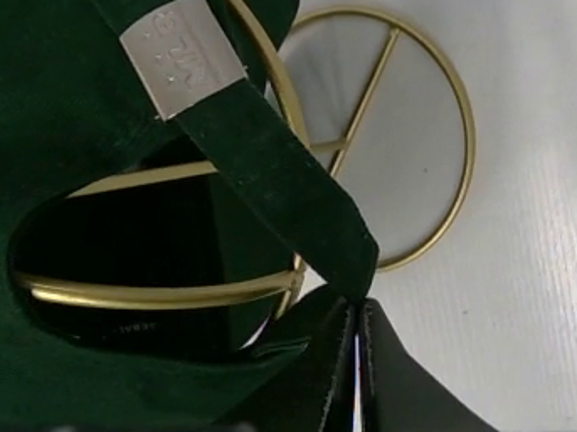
Q1. In this picture, how far from the camera is pixel (525, 185)?
A) 22 inches B) 12 inches C) 7 inches D) 39 inches
A1. B) 12 inches

Q2. In this picture, how far from the camera is pixel (41, 27)?
A) 10 inches B) 6 inches C) 18 inches
A2. B) 6 inches

Q3. In this picture, how far from the camera is pixel (534, 278)?
A) 6 inches B) 13 inches C) 9 inches D) 4 inches
A3. B) 13 inches

Q4. In this picture, how far from the camera is pixel (545, 52)?
A) 7 inches B) 12 inches
A4. B) 12 inches

Q5. In this picture, how far from the camera is pixel (164, 14)?
A) 3 inches B) 5 inches
A5. B) 5 inches

Q6. In this picture, how far from the camera is pixel (64, 180)?
A) 6 inches B) 4 inches C) 3 inches D) 2 inches
A6. A) 6 inches

Q7. Measure pixel (137, 394) to pixel (534, 278), straight line.
A) 9 inches B) 17 inches
A7. A) 9 inches

Q8. Depth of pixel (137, 394) from the viewer?
A) 7 inches B) 25 inches C) 13 inches
A8. A) 7 inches

